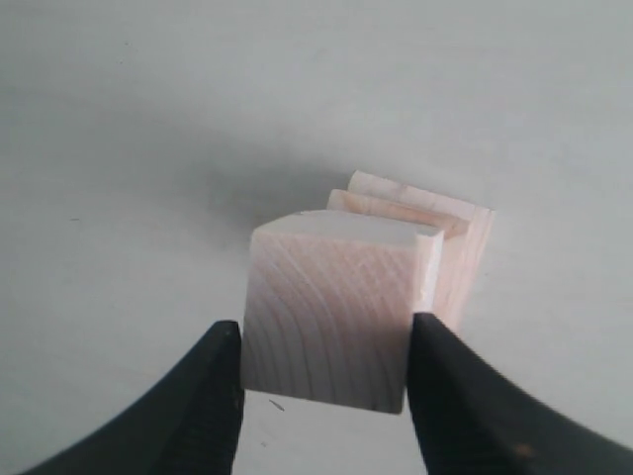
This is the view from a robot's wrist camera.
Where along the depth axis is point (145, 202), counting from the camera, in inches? 16.1 in, roughly.
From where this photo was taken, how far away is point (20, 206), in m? I'd estimate 0.448 m.
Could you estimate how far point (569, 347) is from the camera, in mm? Its depth is about 316 mm.
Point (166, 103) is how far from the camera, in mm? Somewhere near 402 mm.
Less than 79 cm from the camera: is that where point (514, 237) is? Yes.
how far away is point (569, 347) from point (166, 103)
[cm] The distance is about 34.6 cm.
